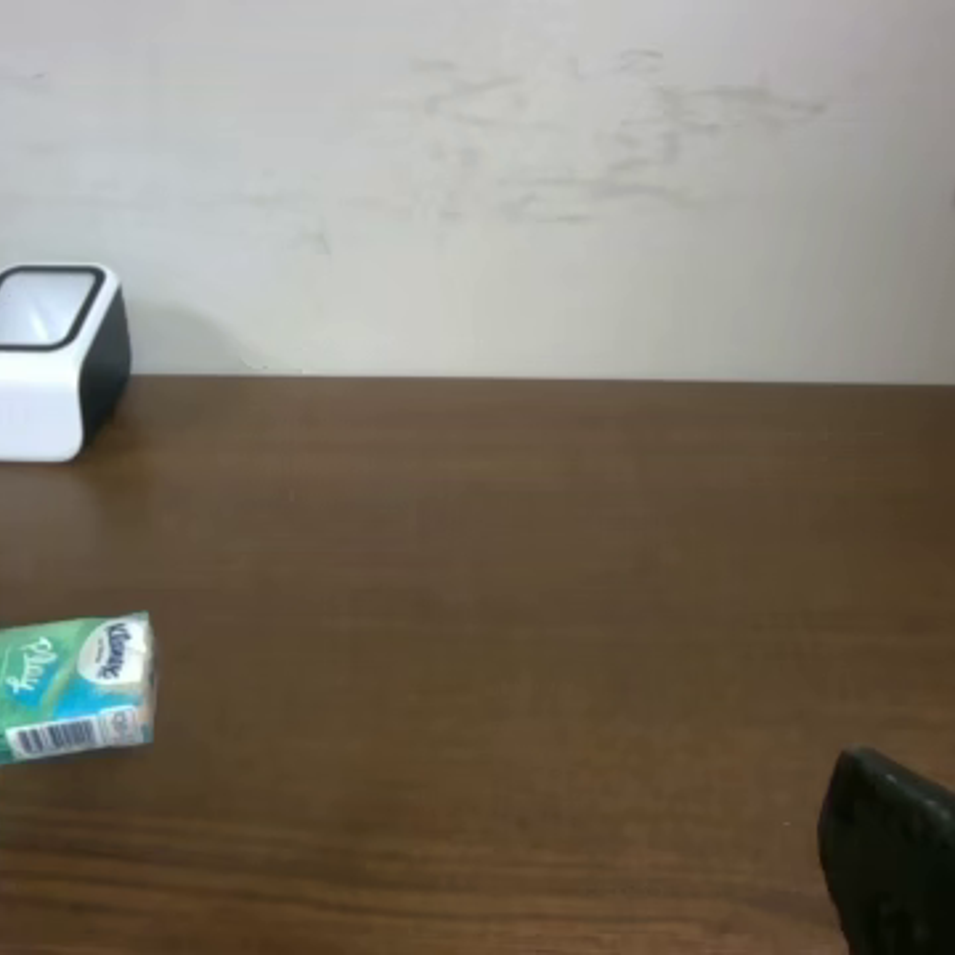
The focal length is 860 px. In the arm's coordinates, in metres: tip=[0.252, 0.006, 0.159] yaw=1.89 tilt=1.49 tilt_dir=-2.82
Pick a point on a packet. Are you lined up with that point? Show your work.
Packet: at (51, 699)
Spot straight below the gripper: below the image
Error right in the image ≈ -0.131 m
Error up in the image ≈ 0.165 m
Image right, in the arm's axes = (cos(yaw), sin(yaw)) = (cos(1.89), sin(1.89)) = (-0.314, 0.949)
Image up, in the arm's axes = (-sin(yaw), cos(yaw)) = (-0.949, -0.314)
Move = error right × image right + error up × image up = -0.131 × (-0.314, 0.949) + 0.165 × (-0.949, -0.314) = (-0.115, -0.176) m
Goal = tip + move = (0.252, 0.006) + (-0.115, -0.176) = (0.137, -0.170) m
Length of the move = √((-0.115)² + (-0.176)²) = 0.210 m
Lined up (within 0.02 m)? 0.210 ≥ 0.02, so no
